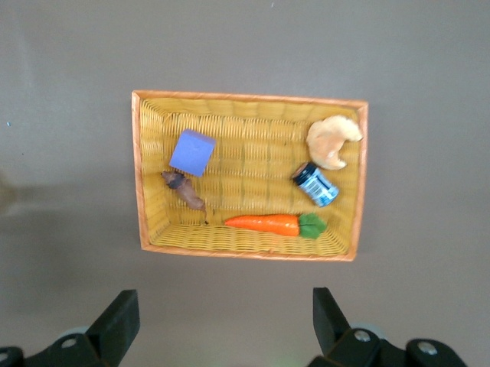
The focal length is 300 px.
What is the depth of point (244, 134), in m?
0.552
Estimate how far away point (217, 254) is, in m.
0.538
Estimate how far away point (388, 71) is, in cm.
53.2
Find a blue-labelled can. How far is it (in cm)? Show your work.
Location: (308, 177)
Edge pixels: (299, 167), (332, 201)
Apparent span = √((332 - 299)² + (201 - 167)²) = 47 px
Physical span ≈ 8.6 cm
Distance from the camera = focal length × physical span / apparent span = 300 × 8.6 / 47 = 54.9 cm
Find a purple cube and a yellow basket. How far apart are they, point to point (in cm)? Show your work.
Purple cube: pixel (194, 147), depth ≈ 49.9 cm
Yellow basket: pixel (259, 131), depth ≈ 55.1 cm
Difference in the image plane ≈ 11.6 cm
Depth difference = 55.1 - 49.9 = 5.2 cm
Total distance = √(difference in the image plane² + depth difference²) = √(11.6² + 5.2²) = 12.7 cm
